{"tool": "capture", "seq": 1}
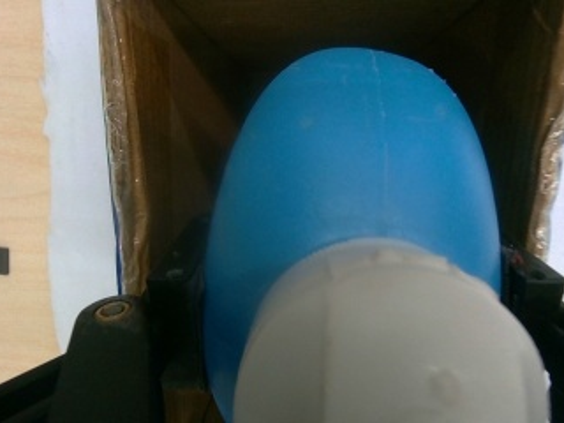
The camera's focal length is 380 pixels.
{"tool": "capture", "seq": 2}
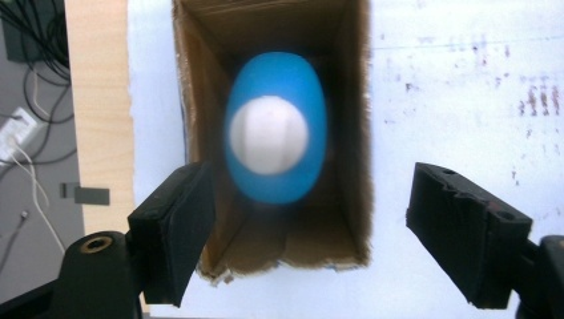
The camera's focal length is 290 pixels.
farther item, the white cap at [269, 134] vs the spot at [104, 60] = spot at [104, 60]
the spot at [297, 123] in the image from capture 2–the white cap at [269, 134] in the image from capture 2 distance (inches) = 0.5
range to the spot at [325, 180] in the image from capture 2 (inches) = 11.9
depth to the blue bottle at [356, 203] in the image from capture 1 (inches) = 2.7
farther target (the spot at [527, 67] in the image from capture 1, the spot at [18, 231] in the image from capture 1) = spot at [18, 231] in the image from capture 1
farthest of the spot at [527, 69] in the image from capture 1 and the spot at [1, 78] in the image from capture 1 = spot at [1, 78] in the image from capture 1
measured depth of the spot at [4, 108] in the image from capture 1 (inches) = 10.8
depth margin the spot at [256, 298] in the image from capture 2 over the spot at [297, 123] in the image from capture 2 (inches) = 8.4
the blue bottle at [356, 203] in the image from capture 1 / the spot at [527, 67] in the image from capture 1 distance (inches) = 2.4
